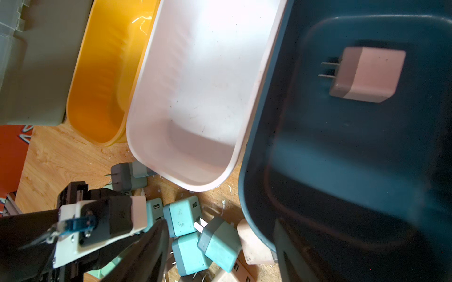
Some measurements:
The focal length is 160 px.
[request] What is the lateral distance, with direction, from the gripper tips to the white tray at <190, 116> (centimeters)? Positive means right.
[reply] -5.0
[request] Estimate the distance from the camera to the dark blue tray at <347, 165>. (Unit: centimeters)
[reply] 16.6
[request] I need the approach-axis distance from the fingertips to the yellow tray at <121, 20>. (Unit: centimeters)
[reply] 31.1
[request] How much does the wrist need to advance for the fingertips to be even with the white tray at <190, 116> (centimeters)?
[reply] 17.5
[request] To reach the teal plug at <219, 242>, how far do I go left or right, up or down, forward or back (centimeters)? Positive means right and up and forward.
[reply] (-0.3, -8.7, 4.5)
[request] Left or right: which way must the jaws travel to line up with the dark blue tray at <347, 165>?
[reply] right
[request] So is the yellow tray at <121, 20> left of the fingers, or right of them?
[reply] left
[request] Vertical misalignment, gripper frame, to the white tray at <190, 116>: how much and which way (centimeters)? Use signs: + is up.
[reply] 0.3
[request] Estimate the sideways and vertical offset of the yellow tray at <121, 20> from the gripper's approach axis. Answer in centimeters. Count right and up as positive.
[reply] (-19.9, 14.2)
